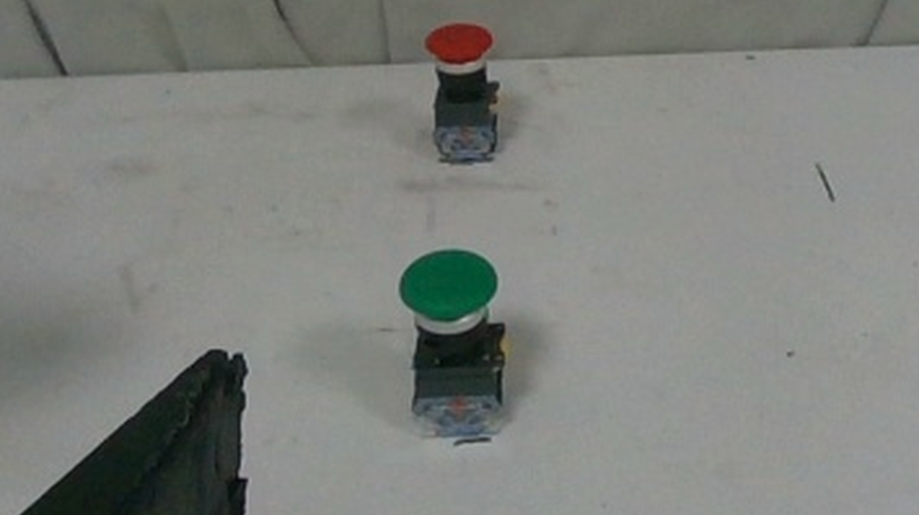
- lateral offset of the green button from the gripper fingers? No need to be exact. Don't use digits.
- Forty-four millimetres to the left.
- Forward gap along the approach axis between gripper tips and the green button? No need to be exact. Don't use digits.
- Two hundred thirty-six millimetres.
